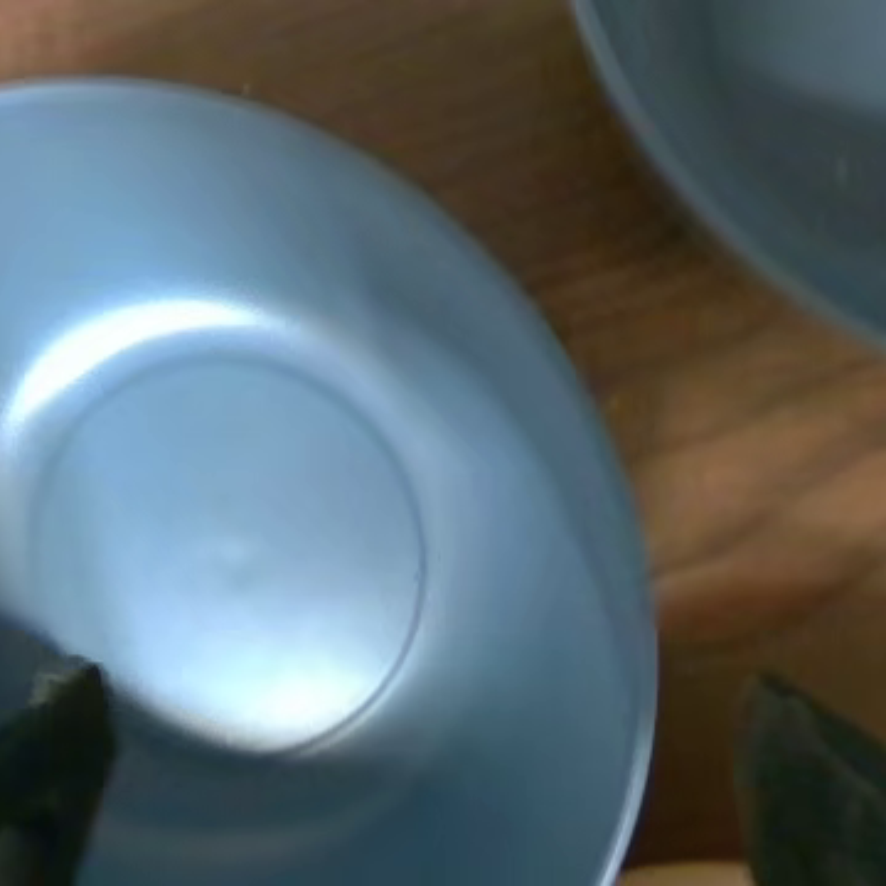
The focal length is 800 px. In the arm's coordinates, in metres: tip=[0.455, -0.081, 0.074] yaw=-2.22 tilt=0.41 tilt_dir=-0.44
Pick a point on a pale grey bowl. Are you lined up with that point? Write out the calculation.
Pale grey bowl: at (109, 395)
Spot straight below the gripper: (444, 588)
Error right in the picture ~ -0.077 m
Error up in the picture ~ 0.042 m
Picture right, in the arm's axes = (cos(yaw), sin(yaw)) = (cos(-2.22), sin(-2.22)) = (-0.605, -0.797)
Picture up, in the arm's axes = (-sin(yaw), cos(yaw)) = (0.797, -0.605)
Move = error right * picture right + error up * picture up = -0.077 * (-0.605, -0.797) + 0.042 * (0.797, -0.605) = (0.080, 0.036) m
New position = tip + move = (0.455, -0.081) + (0.080, 0.036) = (0.535, -0.045) m
Length of the move = sqrt(0.080**2 + 0.036**2) = 0.088 m
Lined up (within 0.02 m)? 0.088 >= 0.02, so no
